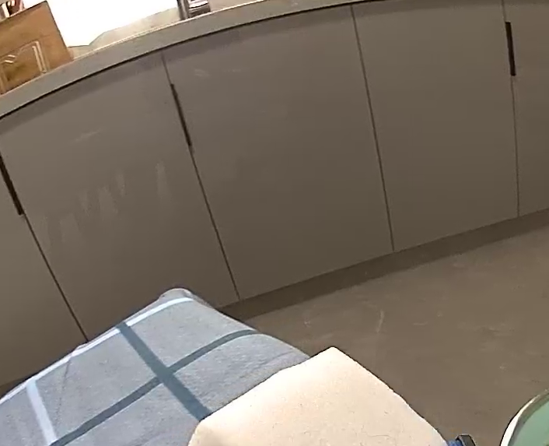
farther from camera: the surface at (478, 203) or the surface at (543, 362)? surface at (478, 203)
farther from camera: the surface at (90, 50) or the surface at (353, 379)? surface at (90, 50)
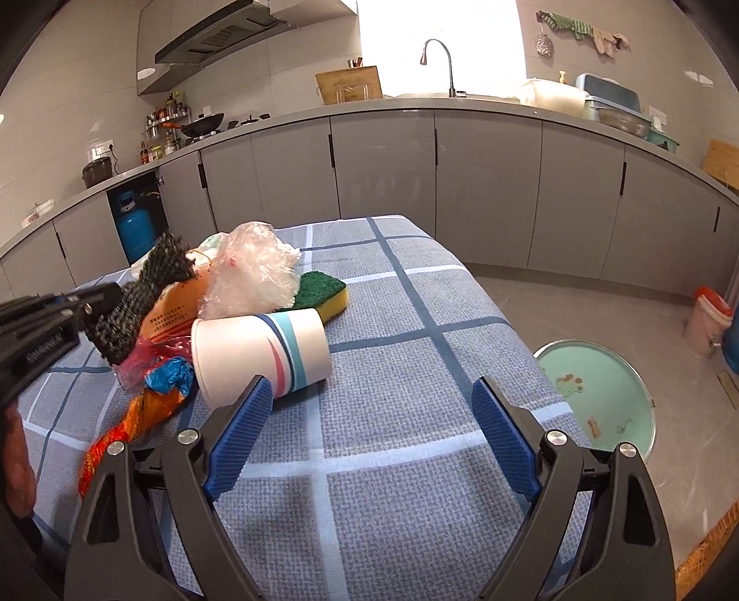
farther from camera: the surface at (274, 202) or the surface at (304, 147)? surface at (274, 202)
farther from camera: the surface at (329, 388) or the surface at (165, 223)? surface at (165, 223)
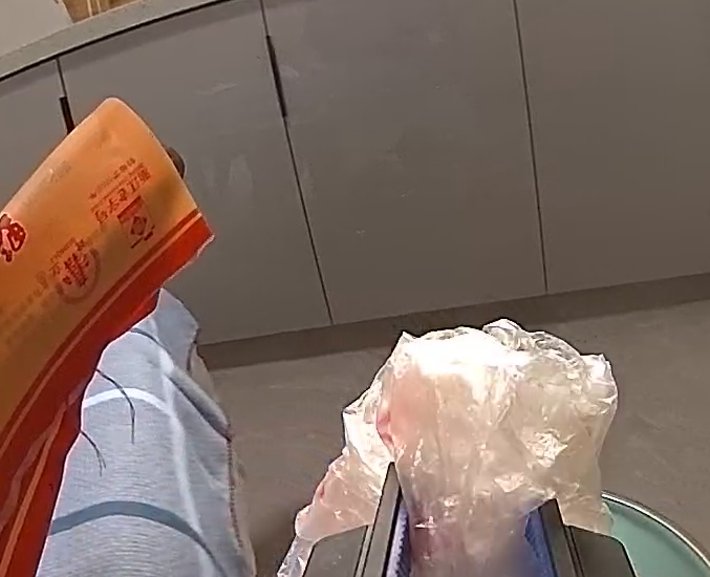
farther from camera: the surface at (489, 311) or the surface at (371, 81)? surface at (489, 311)
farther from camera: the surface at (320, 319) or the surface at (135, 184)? surface at (320, 319)
